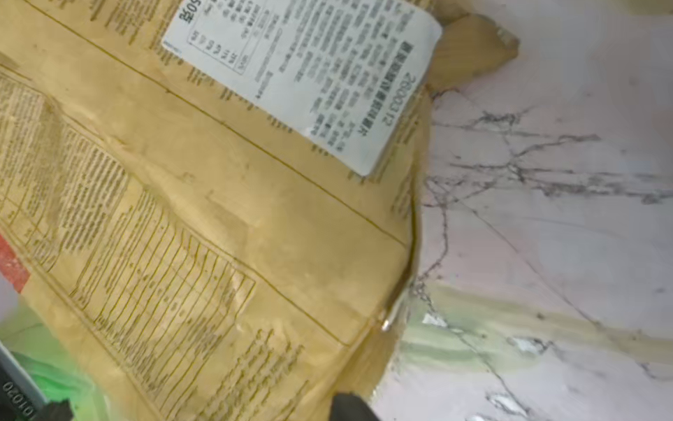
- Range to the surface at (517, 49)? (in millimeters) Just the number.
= 167
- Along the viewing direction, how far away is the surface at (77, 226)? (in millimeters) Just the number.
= 183
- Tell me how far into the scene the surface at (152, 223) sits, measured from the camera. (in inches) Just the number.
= 7.0
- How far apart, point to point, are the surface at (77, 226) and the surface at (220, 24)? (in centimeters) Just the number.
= 10.1
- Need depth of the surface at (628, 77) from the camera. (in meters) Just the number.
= 0.169
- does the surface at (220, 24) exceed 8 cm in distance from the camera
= yes
